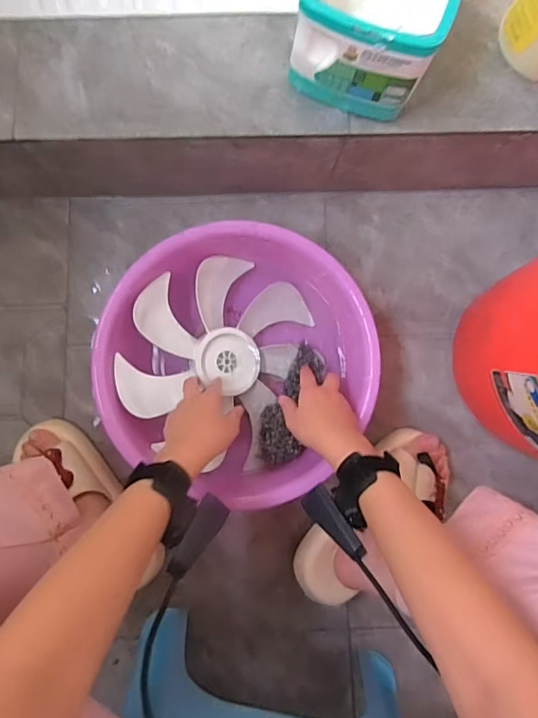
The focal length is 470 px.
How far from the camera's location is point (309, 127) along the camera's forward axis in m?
0.538

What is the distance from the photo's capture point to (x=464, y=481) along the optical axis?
0.710m

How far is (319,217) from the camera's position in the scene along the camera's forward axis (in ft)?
2.332

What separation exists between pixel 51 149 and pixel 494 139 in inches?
21.75

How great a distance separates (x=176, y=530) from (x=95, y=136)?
43.5 centimetres

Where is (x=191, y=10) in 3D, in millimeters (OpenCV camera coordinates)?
(-98, -443, 548)

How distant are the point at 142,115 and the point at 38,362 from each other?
15.12 inches

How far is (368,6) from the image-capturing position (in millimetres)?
475

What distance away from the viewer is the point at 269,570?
69.3 cm

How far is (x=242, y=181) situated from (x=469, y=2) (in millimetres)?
361

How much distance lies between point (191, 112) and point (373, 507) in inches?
18.26

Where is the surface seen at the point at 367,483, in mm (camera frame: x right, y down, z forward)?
(87, 108, 443)

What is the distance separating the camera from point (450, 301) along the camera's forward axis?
723mm

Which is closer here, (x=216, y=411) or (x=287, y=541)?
(x=216, y=411)

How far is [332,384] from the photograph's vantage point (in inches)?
23.16

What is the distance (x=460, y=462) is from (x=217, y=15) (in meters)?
0.679

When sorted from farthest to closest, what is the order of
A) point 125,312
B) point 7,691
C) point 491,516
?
point 125,312, point 491,516, point 7,691

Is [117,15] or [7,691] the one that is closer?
[7,691]

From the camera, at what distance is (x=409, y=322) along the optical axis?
0.718 metres

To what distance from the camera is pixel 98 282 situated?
69.5 cm

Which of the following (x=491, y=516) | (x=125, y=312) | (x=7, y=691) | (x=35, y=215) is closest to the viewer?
(x=7, y=691)

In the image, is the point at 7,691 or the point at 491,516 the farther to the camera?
the point at 491,516

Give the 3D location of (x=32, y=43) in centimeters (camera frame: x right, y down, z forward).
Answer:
(-28.3, -37.5, 51.1)
